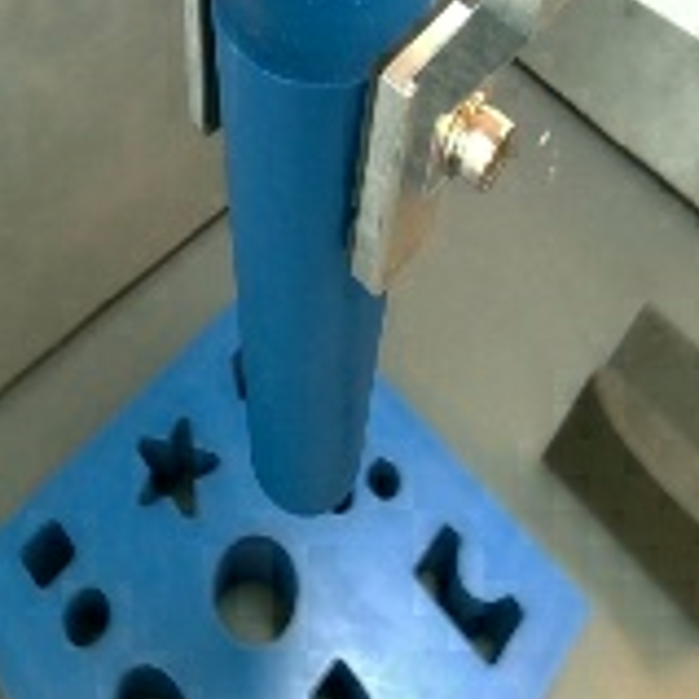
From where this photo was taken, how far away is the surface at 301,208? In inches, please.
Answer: 5.2in
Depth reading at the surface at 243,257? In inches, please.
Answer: 6.0in
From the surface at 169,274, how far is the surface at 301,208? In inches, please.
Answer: 14.7in
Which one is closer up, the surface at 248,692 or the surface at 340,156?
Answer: the surface at 340,156
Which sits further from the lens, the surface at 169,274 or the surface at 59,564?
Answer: the surface at 169,274
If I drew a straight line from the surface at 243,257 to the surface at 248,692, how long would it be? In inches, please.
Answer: 8.6in
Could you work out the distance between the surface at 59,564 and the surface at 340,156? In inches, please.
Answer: 12.2in
